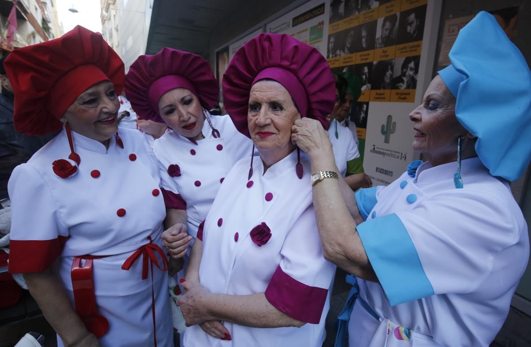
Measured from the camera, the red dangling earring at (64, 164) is 37.7in away.
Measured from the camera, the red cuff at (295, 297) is 30.7in away.
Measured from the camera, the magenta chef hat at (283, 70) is 36.8in away.
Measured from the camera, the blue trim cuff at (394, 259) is 28.2in away.
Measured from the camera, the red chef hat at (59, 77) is 37.8in away.
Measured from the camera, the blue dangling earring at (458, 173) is 29.4in away.
